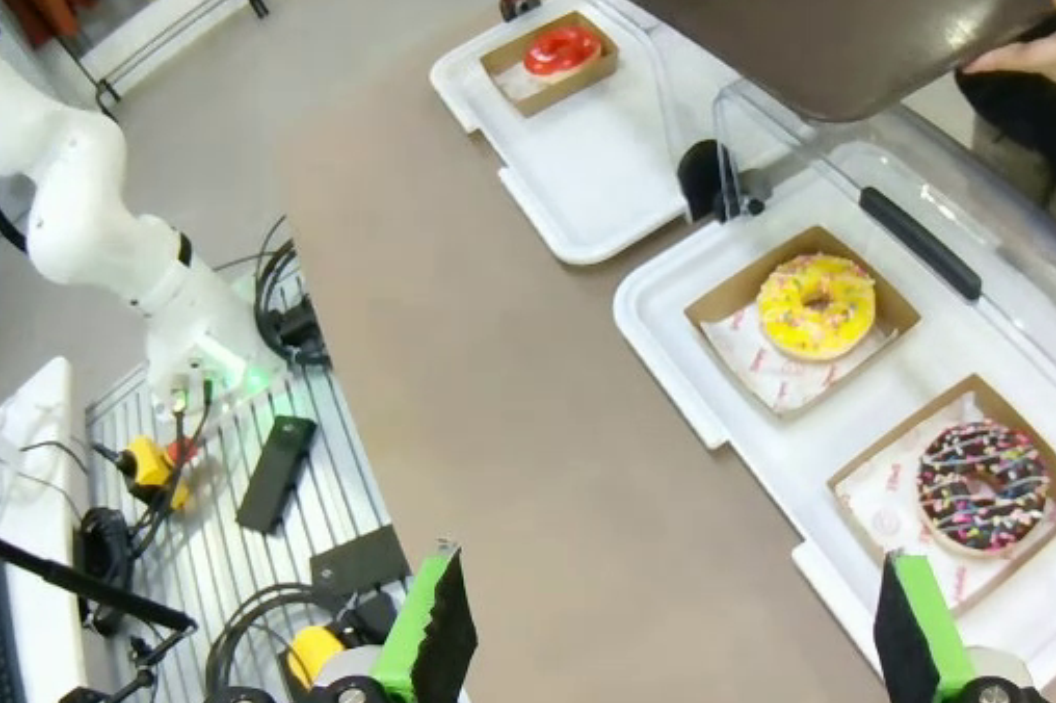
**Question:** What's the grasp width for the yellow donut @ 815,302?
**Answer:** 93 mm

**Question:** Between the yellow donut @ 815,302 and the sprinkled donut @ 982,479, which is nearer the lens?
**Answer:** the sprinkled donut

